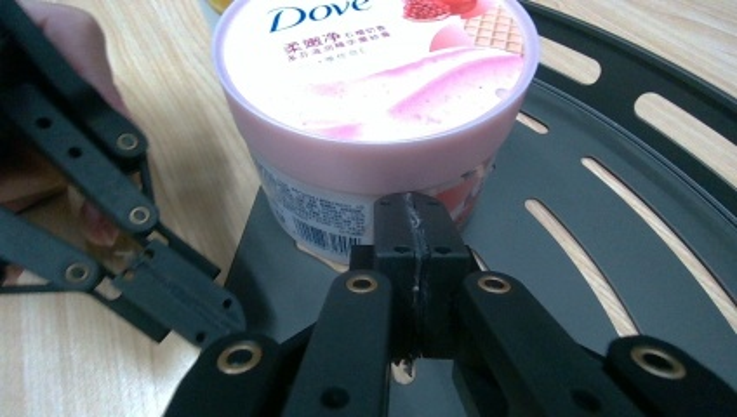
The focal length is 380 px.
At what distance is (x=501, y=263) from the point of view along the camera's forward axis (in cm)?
14.7

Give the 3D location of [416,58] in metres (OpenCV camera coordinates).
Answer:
(0.011, -0.036, 0.090)

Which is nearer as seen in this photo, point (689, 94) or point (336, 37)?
point (336, 37)

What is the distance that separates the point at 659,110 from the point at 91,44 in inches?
9.98

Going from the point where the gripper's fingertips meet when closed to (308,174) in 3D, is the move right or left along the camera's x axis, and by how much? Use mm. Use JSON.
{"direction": "left", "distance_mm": 22}

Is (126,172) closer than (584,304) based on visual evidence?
Yes

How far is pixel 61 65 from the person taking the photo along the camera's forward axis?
0.105 m

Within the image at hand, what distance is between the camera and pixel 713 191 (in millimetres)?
158

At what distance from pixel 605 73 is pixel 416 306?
0.542 ft

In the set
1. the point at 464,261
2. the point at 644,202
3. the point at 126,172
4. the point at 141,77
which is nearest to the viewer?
the point at 464,261

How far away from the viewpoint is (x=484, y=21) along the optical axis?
0.096m

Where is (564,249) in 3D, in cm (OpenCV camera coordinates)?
(7.8, 1.7, 15.0)

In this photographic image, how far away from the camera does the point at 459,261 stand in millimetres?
73

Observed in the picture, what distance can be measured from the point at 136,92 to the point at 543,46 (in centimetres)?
24.1

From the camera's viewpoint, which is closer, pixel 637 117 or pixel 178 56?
pixel 637 117

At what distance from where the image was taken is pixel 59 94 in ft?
0.342

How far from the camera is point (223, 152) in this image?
183 millimetres

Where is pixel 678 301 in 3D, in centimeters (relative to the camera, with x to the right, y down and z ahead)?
(11.4, 3.4, 13.8)

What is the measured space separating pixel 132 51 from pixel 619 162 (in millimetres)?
279

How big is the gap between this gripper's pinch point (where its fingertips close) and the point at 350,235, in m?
0.015

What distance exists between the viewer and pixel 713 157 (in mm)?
178

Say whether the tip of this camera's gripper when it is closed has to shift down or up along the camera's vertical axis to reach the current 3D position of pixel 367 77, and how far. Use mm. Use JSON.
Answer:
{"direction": "up", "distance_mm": 36}

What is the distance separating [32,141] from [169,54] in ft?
0.501

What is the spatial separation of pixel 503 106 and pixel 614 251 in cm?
10.5

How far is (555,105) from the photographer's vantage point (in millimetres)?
197

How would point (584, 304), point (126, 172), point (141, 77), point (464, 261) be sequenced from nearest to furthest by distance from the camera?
point (464, 261) < point (126, 172) < point (584, 304) < point (141, 77)

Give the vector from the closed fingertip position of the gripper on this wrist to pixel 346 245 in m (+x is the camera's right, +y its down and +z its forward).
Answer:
(-0.015, 0.005, 0.004)
